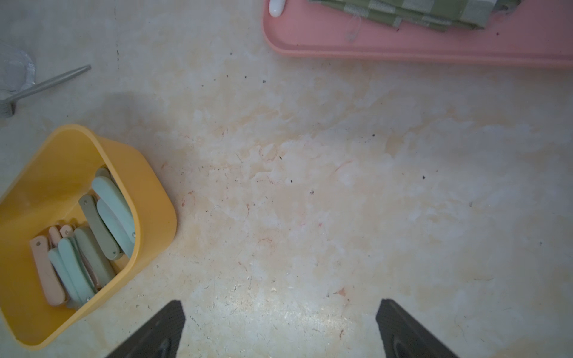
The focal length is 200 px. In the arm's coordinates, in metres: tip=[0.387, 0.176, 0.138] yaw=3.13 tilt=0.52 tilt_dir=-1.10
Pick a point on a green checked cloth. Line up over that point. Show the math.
Green checked cloth: at (434, 14)
Spot straight below the gripper: (313, 238)
Gap right in the image ~ 0.103 m
Gap up in the image ~ 0.190 m
Image right, in the arm's axes = (cos(yaw), sin(yaw)) = (cos(3.13), sin(3.13)) = (-1.000, 0.012)
Image up, in the arm's axes = (-sin(yaw), cos(yaw)) = (-0.012, -1.000)
Move = gap right * image right + gap up * image up = 0.103 * (-1.000, 0.012) + 0.190 * (-0.012, -1.000) = (-0.105, -0.189) m
Target = tip + move = (0.387, 0.176) + (-0.105, -0.189) = (0.282, -0.013) m
Distance to move = sqrt((-0.105)**2 + (-0.189)**2) = 0.216 m
Lined up already (within 0.02 m)? 0.216 >= 0.02, so no
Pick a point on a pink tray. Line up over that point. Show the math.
Pink tray: at (518, 49)
Spot straight below the gripper: (313, 238)
Gap right in the image ~ 0.168 m
Gap up in the image ~ 0.160 m
Image right, in the arm's axes = (cos(yaw), sin(yaw)) = (cos(3.13), sin(3.13)) = (-1.000, 0.012)
Image up, in the arm's axes = (-sin(yaw), cos(yaw)) = (-0.012, -1.000)
Move = gap right * image right + gap up * image up = 0.168 * (-1.000, 0.012) + 0.160 * (-0.012, -1.000) = (-0.170, -0.158) m
Target = tip + move = (0.387, 0.176) + (-0.170, -0.158) = (0.217, 0.018) m
Distance to move = sqrt((-0.170)**2 + (-0.158)**2) = 0.232 m
Lined up already (within 0.02 m)? 0.232 >= 0.02, so no
